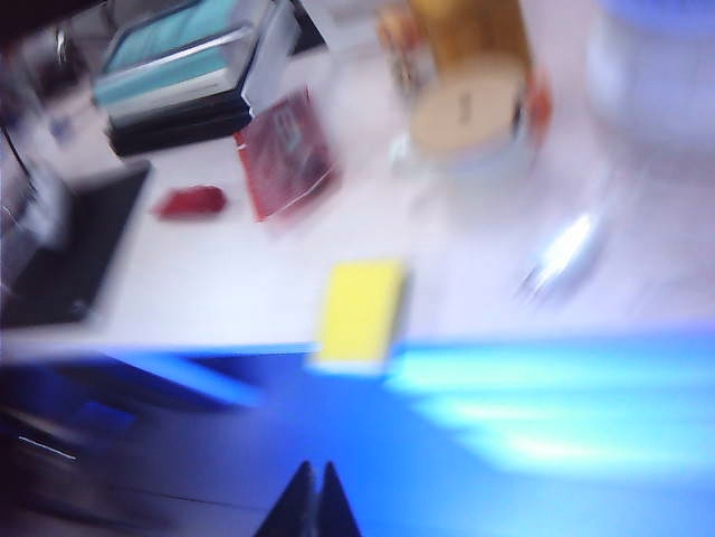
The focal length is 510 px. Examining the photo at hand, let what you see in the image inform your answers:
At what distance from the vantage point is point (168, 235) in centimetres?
68.7

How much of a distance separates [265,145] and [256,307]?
20.8 centimetres

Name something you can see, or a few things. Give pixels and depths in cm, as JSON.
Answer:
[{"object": "cleaning sponge", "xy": [358, 313], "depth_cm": 43.8}]

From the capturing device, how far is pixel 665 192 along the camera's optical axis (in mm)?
395

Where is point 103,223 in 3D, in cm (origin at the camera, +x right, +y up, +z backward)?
(-39.7, 6.7, -77.8)

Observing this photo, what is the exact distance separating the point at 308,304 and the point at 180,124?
1.323 ft

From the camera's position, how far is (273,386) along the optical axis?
140.8 centimetres

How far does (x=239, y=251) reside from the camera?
603 millimetres

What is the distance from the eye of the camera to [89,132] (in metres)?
0.964

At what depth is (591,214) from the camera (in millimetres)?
398

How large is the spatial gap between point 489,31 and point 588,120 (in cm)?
12.2

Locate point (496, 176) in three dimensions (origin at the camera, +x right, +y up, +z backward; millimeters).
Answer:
(116, 79, -445)

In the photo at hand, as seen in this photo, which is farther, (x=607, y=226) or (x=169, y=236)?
(x=169, y=236)

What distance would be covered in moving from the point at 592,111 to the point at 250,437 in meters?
1.190

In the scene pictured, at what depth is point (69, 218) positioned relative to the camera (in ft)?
2.685

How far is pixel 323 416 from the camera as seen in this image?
4.242 ft

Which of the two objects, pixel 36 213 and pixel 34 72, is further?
pixel 34 72

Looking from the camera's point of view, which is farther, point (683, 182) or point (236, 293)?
point (236, 293)
